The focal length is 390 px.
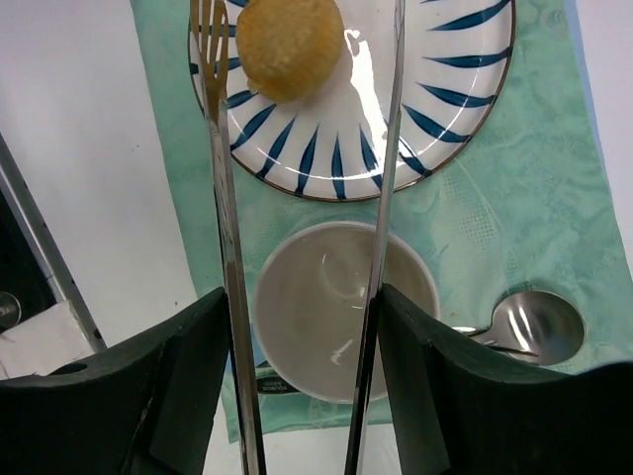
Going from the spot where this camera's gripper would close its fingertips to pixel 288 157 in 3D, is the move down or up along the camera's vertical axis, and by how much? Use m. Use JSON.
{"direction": "up", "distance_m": 0.074}

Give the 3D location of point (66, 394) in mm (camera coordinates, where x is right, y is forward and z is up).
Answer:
(-33, 51, -20)

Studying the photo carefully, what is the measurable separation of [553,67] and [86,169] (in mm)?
327

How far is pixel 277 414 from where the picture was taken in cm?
28.4

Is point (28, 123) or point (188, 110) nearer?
point (188, 110)

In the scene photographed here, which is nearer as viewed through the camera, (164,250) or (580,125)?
(580,125)

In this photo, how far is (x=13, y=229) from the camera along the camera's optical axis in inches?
12.12

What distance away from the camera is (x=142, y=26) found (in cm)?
27.3

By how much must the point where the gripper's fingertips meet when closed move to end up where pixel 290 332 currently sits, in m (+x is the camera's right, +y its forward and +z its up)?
(-0.009, 0.046, -0.026)

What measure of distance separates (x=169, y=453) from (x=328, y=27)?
0.705 feet

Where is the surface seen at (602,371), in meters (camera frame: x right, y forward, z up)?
(0.026, 0.036, -0.012)

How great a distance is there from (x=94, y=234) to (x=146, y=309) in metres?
0.071

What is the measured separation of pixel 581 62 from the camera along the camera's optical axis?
0.230 meters

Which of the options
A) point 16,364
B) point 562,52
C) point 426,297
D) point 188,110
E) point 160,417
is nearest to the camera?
point 160,417

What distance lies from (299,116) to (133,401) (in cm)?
22.1

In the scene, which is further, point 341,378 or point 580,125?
point 580,125

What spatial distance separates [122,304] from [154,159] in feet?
0.379

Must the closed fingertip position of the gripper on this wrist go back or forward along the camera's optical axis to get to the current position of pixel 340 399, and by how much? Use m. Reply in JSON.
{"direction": "forward", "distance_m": 0.027}

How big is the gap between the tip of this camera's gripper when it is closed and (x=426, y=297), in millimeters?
56

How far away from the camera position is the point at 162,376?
8.1 cm

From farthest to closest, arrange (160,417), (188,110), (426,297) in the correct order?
(188,110)
(426,297)
(160,417)

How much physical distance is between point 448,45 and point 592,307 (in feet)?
0.601

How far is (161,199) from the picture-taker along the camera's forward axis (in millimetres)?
288

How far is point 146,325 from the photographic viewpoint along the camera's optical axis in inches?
11.91

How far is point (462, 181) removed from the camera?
0.804ft

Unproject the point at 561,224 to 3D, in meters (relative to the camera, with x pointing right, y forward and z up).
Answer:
(0.149, 0.237, 0.010)

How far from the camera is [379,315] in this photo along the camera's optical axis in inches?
5.50
